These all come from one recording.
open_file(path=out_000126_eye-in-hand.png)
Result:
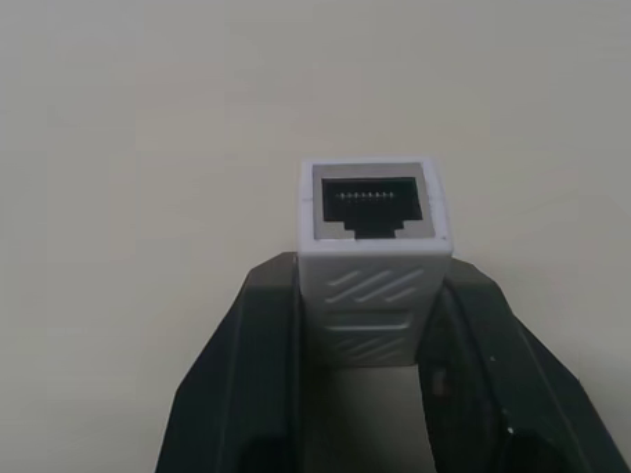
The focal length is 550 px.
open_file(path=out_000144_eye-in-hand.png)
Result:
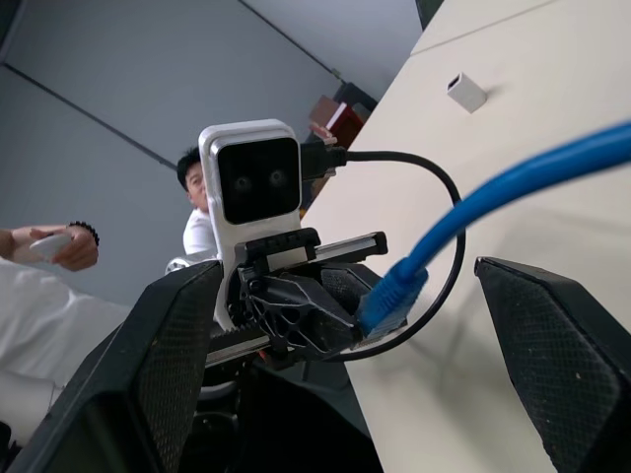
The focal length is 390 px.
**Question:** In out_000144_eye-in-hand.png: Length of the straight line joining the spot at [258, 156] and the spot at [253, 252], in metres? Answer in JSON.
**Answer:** {"value_m": 0.044}

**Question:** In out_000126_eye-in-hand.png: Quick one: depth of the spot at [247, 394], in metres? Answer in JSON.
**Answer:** {"value_m": 0.062}

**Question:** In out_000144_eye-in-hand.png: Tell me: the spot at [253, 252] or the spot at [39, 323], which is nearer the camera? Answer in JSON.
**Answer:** {"value": "spot at [253, 252]"}

